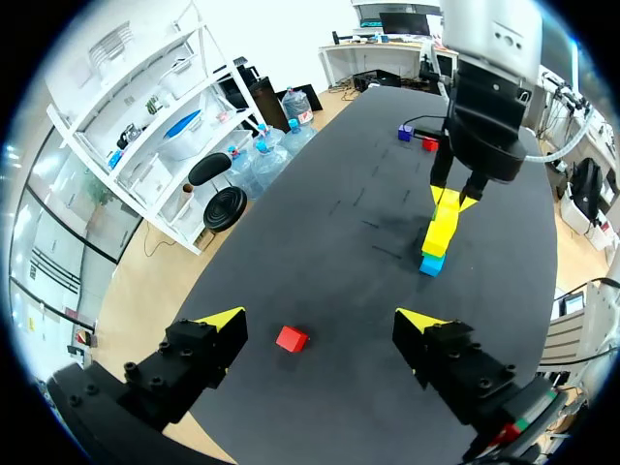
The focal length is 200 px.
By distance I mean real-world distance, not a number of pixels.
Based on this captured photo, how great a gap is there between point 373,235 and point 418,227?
0.081m

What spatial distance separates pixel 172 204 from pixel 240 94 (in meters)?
1.051

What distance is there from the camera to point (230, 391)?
0.836 ft

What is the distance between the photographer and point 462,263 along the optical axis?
0.880ft

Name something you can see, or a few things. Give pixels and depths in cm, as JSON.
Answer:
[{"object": "purple cube", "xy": [406, 133], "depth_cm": 41.2}]

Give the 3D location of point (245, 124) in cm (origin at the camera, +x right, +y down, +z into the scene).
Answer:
(-66.7, -101.8, 156.3)

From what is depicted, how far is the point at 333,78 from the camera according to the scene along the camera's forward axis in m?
2.228

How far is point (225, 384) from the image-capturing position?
0.867ft

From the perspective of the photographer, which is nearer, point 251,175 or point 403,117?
point 403,117

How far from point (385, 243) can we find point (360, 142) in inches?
11.25

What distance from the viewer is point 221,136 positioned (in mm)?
1200

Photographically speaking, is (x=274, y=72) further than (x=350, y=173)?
Yes

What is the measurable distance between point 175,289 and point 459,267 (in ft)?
5.893

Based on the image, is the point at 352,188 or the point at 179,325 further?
the point at 352,188

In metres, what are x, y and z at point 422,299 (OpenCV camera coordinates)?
(0.153, 0.093, 0.263)

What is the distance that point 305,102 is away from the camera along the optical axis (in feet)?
5.604

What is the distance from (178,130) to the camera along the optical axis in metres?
0.992

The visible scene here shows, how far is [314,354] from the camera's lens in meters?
0.267
